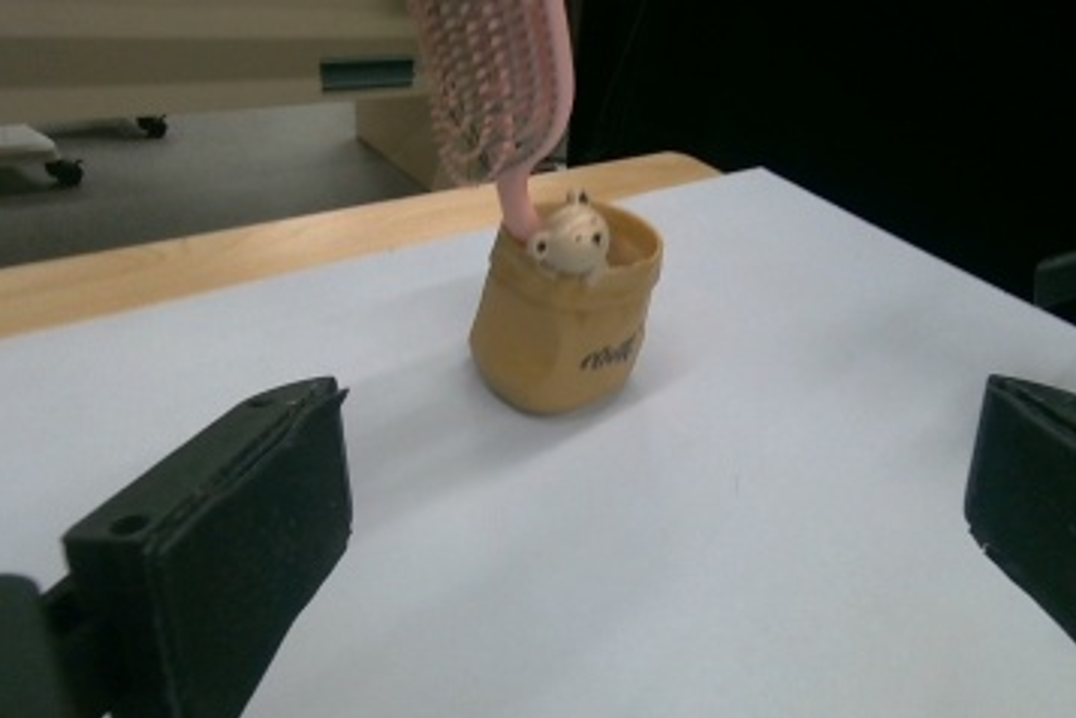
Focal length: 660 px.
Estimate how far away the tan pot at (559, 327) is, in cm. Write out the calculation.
Actual span: about 7.4 cm
Opposite edges: (485, 287), (643, 328)
Span in the image = sqrt((643 - 485)^2 + (328 - 287)^2) = 163 px
Depth = focal length * actual span / span in the image = 660 * 7.4 / 163 = 30.0 cm
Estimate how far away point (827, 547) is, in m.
0.278
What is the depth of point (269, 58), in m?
1.266
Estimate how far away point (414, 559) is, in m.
0.238
